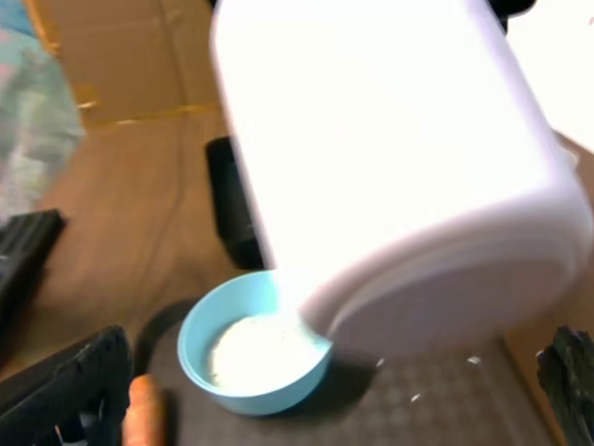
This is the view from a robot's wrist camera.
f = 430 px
Input: Can you see if the bowl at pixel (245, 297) is left of the fingertips? Yes or no?
Output: Yes
Input: lateral offset of the brown tray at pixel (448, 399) from the gripper fingers? Tell me briefly.
Output: 3.3 inches right or so.
Input: Forward distance along the tool axis, fingertips to the brown tray? Tell me briefly.
Output: About 6.1 inches along the axis.
